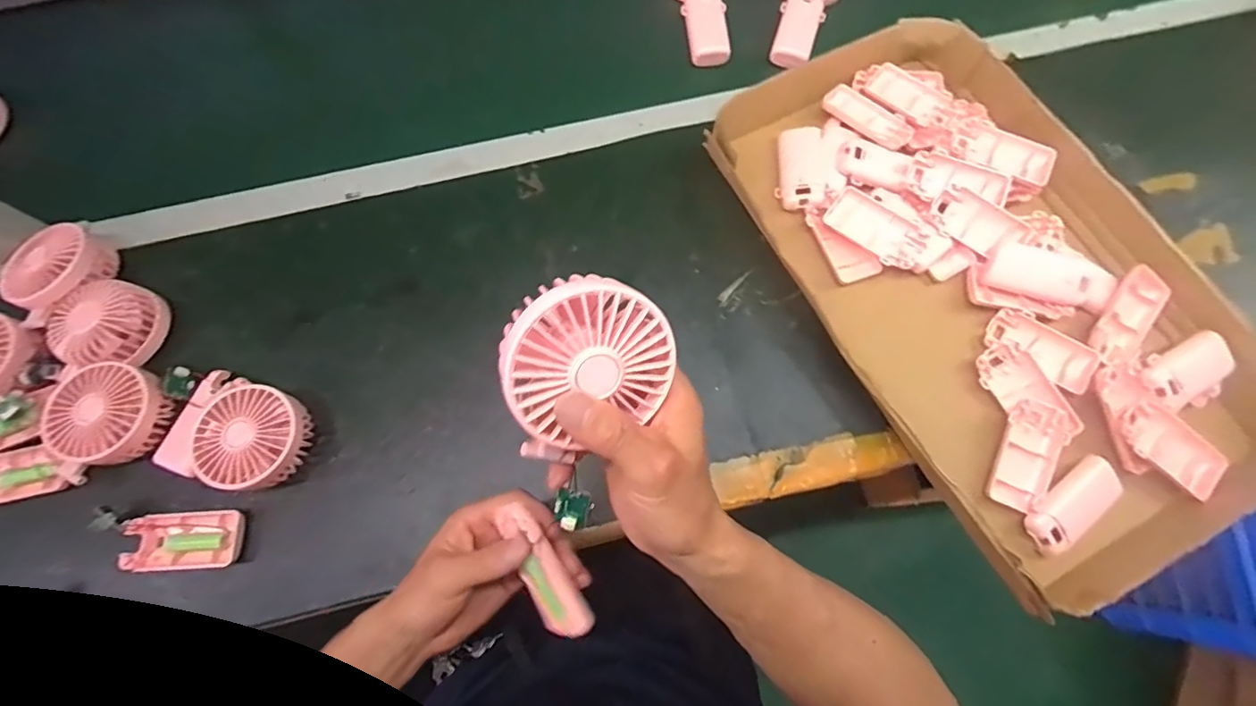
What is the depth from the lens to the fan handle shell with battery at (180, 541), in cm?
45.6
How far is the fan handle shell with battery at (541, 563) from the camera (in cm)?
35.9
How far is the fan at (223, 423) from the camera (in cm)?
46.8
